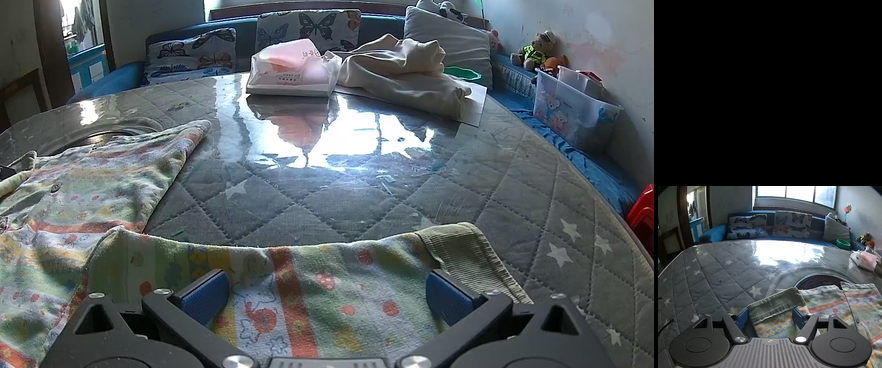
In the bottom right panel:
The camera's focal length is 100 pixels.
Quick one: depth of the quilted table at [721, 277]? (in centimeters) 23.0 centimeters.
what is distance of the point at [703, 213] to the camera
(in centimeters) 251.7 centimeters.
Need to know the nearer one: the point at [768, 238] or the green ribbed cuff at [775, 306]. The green ribbed cuff at [775, 306].
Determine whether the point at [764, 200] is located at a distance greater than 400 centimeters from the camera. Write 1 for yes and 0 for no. 0
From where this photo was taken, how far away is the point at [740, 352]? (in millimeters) 47 millimeters.
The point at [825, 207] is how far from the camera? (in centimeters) 179.5 centimeters.
